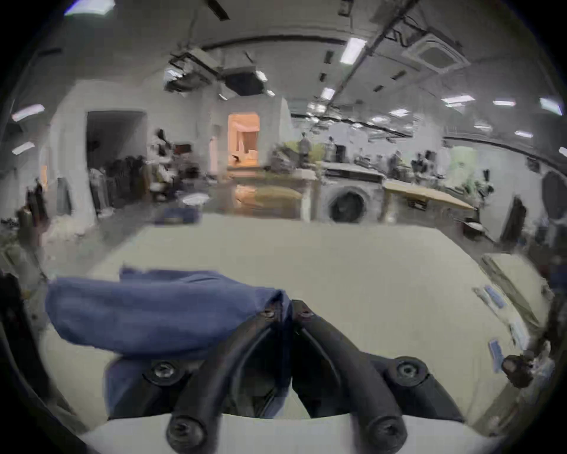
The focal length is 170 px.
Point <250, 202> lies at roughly 169 cm from the camera.
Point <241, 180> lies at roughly 152 cm from the camera.
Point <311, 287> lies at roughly 51 cm from the camera.
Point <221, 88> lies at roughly 459 cm from the camera.
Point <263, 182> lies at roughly 153 cm from the camera.
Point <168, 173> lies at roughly 293 cm from the camera.
